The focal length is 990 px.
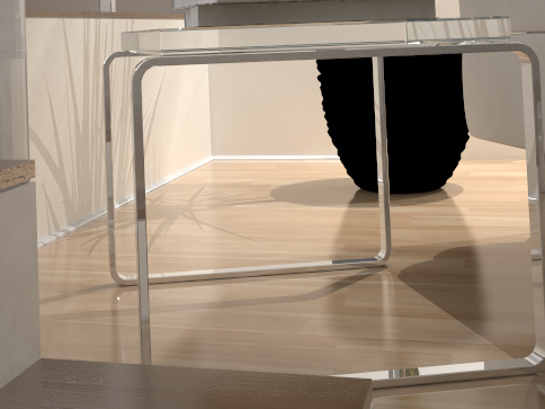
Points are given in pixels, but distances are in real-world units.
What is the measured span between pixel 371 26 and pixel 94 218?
1205 mm

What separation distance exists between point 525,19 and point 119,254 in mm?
818

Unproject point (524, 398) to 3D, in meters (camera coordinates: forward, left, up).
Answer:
(1.12, -0.26, -0.19)

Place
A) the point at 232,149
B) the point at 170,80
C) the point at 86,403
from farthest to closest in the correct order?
the point at 232,149, the point at 170,80, the point at 86,403

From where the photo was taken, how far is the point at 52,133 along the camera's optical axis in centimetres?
196

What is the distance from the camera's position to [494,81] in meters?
1.72

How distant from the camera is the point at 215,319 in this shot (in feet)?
4.66

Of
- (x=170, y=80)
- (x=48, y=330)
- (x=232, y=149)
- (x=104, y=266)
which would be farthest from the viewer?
(x=232, y=149)

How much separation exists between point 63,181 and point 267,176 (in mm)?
821

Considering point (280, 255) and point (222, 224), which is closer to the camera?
point (280, 255)

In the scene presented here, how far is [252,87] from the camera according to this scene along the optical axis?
3.06m

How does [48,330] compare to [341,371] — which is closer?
[341,371]

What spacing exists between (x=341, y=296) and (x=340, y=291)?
0.03 metres

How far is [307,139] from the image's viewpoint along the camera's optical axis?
3051 mm

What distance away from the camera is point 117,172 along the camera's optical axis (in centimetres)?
232

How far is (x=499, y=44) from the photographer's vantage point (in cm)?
113

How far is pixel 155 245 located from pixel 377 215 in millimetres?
500

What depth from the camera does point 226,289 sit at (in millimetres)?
1577

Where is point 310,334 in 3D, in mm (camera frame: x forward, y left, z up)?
(1349, -47, -162)

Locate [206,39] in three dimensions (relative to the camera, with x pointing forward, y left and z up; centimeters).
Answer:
(105, 7, 17)

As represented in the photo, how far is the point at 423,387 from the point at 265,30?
42 centimetres

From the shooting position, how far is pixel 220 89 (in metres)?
3.08

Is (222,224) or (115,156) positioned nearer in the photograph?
(222,224)
